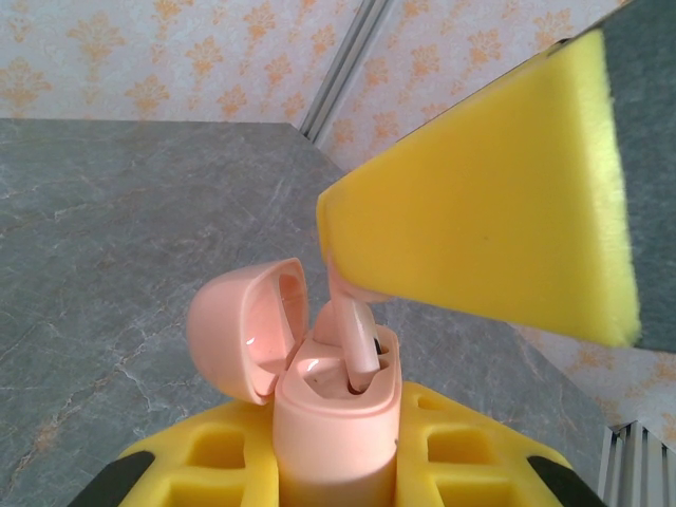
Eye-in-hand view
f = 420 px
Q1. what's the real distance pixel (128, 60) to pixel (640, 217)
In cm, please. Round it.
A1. 58 cm

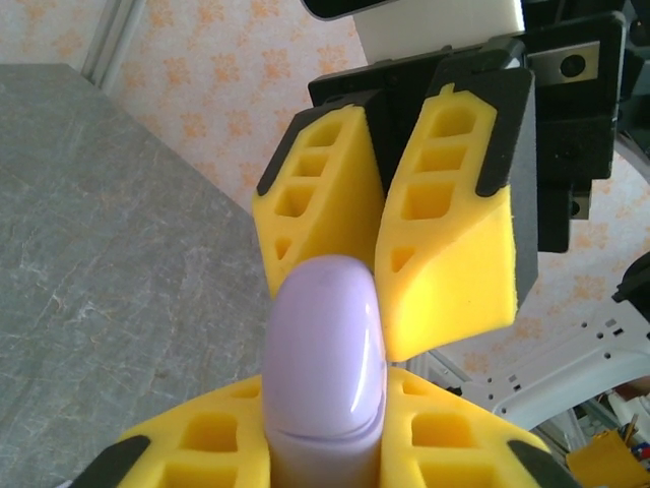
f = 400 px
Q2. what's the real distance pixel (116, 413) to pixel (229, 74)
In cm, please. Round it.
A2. 55 cm

